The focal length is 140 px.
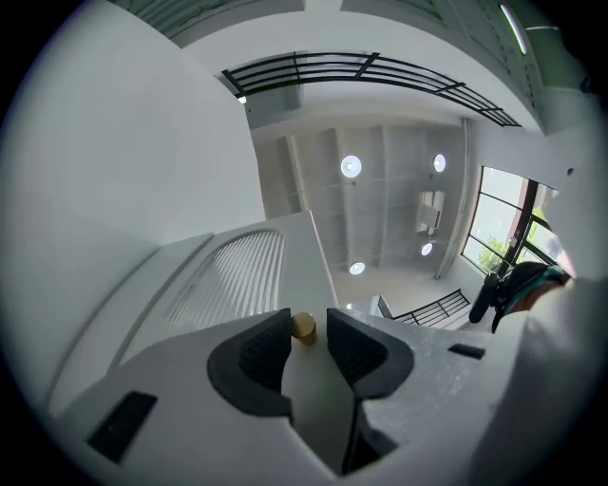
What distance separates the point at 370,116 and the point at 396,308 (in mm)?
6047

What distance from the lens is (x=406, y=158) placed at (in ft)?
11.72

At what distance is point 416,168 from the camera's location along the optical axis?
3664 mm

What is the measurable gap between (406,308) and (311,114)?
6.46 m

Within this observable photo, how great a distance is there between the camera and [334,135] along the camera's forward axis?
3.42 metres

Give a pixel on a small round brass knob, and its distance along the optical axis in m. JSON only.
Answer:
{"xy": [304, 327], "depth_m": 0.104}

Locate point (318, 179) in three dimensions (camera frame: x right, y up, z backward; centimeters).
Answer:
(35.2, 180.6, -406.2)

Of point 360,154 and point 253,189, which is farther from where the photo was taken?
point 360,154

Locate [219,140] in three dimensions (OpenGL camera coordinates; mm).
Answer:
(-658, 756, -857)

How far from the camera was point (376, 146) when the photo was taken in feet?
11.47

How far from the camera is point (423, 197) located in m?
3.93

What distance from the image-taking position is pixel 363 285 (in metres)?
5.50

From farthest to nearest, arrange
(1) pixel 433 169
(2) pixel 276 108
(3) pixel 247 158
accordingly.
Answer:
(1) pixel 433 169 > (2) pixel 276 108 > (3) pixel 247 158

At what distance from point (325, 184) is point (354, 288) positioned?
4129mm

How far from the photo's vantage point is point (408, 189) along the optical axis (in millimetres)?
4014

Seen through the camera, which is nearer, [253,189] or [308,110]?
[253,189]

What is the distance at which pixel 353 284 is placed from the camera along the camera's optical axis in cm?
551.8

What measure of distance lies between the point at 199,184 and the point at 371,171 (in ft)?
14.69
